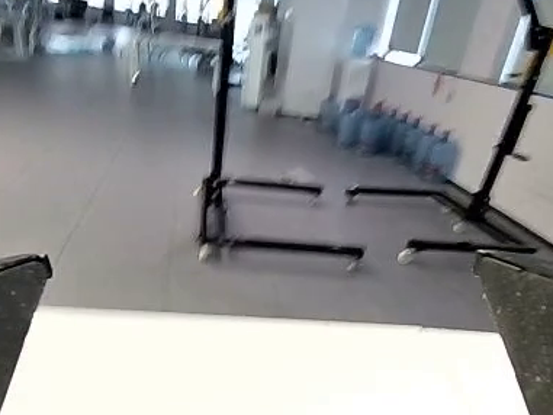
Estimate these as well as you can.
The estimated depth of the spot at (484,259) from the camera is 10.1 cm.
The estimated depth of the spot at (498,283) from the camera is 9.3 cm.
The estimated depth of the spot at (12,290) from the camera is 8.5 cm.
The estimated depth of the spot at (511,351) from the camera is 8.9 cm.
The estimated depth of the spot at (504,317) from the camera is 9.1 cm.
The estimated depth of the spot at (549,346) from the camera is 7.7 cm.
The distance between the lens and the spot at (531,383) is 8.2 cm.
